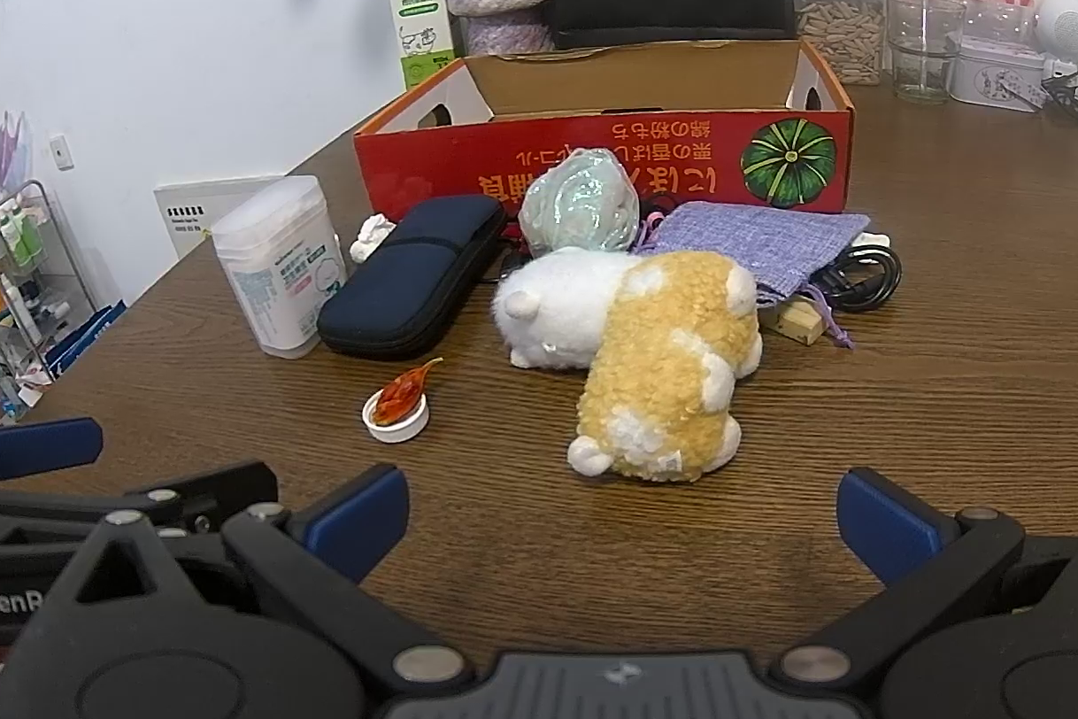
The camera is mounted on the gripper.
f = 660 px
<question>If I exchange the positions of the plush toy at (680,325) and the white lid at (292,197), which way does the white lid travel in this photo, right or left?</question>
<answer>right</answer>
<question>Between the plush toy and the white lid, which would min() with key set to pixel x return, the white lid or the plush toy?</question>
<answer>the white lid</answer>
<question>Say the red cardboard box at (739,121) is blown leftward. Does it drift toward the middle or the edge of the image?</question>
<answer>the middle</answer>
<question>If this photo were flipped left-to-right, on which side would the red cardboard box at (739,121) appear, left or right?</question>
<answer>left</answer>
